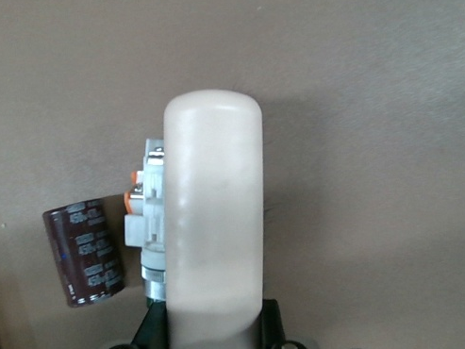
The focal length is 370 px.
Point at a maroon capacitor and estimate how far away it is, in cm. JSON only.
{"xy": [86, 253], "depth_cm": 17.9}
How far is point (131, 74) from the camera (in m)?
0.19
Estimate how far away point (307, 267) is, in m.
0.18
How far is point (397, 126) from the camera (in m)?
0.17
